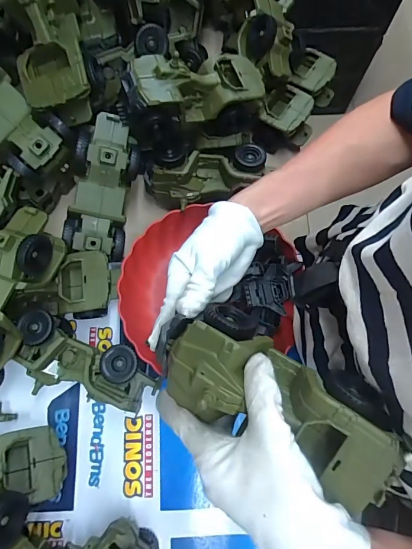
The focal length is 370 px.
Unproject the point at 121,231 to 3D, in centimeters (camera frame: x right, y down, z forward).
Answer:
(-11.8, -6.0, 51.1)

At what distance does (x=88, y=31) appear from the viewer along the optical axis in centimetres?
51.1

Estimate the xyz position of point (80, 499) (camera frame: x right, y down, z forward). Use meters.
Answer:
(-0.155, 0.278, 0.454)

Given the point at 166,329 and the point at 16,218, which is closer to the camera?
the point at 166,329

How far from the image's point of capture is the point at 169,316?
32.4 centimetres

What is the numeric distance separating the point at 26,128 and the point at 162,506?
0.49 metres

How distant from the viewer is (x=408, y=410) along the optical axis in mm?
234

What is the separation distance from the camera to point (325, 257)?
0.38m

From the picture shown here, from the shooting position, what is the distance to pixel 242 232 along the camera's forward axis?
0.34m

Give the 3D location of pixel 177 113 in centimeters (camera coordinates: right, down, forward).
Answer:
(-3.4, -19.8, 45.1)

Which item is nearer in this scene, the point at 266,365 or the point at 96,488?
the point at 266,365

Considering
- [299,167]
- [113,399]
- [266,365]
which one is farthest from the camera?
[113,399]

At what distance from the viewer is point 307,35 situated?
109.6 centimetres

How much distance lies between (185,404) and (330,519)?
12.9 centimetres

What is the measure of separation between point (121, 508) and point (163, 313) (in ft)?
0.94

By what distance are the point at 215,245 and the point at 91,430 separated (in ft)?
1.04

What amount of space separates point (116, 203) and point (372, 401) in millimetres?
380

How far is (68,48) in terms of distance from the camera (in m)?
0.41

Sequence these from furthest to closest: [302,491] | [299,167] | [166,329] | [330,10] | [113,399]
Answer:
[330,10] → [113,399] → [299,167] → [166,329] → [302,491]

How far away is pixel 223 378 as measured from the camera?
27.8cm

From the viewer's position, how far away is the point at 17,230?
430 millimetres

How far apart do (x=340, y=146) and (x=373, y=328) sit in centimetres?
17.8

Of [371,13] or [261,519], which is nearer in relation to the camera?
[261,519]
